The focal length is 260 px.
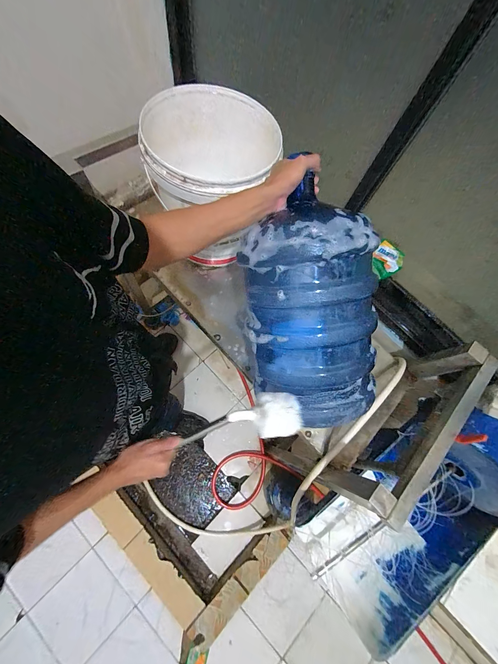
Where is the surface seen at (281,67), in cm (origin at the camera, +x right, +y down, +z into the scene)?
(7.4, -61.1, 59.0)

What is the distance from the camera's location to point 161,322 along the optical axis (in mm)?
1413

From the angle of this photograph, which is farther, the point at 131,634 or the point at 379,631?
the point at 131,634

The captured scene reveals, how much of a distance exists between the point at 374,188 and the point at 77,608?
1.771 metres

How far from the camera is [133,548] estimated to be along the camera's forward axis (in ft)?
3.448

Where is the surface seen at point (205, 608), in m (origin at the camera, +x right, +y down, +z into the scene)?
(-0.171, 1.090, 1.007)

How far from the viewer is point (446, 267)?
0.636m

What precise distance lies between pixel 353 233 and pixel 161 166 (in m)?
0.384

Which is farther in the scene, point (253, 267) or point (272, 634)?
point (272, 634)

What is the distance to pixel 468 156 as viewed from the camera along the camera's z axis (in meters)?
0.455

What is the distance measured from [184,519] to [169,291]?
1060 mm

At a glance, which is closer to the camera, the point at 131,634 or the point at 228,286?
the point at 228,286

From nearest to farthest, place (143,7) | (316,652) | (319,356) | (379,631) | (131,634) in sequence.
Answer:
1. (319,356)
2. (379,631)
3. (143,7)
4. (131,634)
5. (316,652)

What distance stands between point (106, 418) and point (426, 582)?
77.9cm

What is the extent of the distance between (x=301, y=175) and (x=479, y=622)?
1.538 m

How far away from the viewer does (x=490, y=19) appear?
0.286 metres

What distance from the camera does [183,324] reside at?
1.436 meters

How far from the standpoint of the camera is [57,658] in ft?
3.038

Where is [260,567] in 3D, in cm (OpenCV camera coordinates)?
(4.9, 97.8, 106.1)

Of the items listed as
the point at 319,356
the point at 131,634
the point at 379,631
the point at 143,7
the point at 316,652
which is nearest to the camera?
the point at 319,356

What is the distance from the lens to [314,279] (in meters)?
0.400

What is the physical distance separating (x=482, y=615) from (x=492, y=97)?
151.3cm

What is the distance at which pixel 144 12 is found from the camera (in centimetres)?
69.2
